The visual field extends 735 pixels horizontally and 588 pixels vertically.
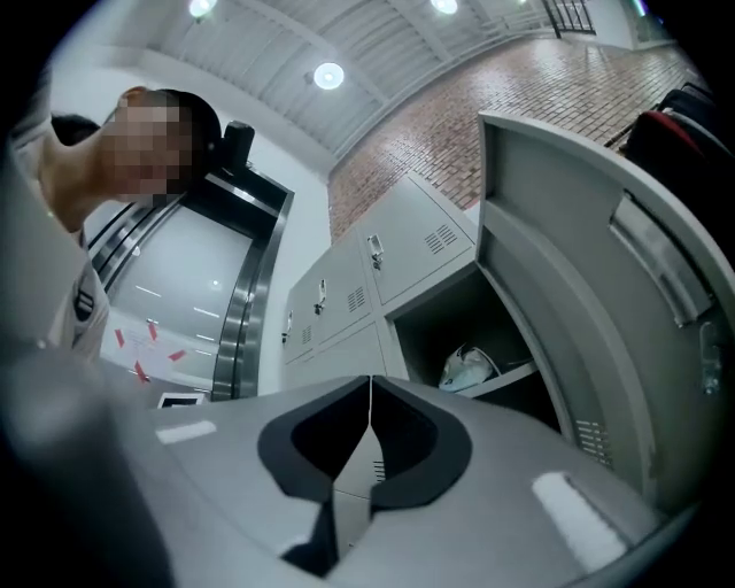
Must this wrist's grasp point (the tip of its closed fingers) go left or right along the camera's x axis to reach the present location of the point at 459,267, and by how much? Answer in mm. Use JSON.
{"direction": "right", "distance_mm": 189}

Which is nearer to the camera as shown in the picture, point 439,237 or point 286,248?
point 439,237

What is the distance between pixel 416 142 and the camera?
130.9cm

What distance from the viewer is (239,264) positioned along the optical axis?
1054 millimetres

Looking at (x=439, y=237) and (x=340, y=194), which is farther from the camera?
(x=340, y=194)

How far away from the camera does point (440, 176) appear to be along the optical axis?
97.6 centimetres

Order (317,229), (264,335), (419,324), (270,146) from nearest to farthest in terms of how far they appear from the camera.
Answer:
1. (419,324)
2. (264,335)
3. (317,229)
4. (270,146)

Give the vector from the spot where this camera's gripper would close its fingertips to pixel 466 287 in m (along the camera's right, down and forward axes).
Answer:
(0.225, -0.062, 0.250)

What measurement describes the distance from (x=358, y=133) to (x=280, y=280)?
3386mm

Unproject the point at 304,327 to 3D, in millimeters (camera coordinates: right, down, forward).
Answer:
(-262, 148, 679)

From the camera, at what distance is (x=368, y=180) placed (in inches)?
66.79

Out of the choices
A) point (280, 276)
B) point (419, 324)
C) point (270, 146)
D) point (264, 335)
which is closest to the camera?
point (419, 324)

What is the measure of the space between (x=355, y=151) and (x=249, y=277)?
282.1 cm

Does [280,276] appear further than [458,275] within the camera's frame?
Yes

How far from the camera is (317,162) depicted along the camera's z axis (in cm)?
289.0

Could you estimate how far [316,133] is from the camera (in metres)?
2.73

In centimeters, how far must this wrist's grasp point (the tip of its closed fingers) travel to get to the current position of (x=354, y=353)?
35.2

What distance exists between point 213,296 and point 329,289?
790mm

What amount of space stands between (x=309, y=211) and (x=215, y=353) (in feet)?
5.49

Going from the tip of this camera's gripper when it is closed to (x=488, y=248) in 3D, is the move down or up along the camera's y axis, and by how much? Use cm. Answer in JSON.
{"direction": "up", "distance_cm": 12.6}

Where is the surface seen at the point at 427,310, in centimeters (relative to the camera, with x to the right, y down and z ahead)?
(14.3, 4.6, 40.6)

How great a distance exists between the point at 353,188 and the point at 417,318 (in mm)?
1993

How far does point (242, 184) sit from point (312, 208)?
834 millimetres

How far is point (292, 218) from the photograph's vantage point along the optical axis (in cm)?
149.5

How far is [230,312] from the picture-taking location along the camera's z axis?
0.86 metres

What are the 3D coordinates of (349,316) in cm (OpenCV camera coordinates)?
(-5.7, 7.3, 50.6)

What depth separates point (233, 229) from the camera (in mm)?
1138
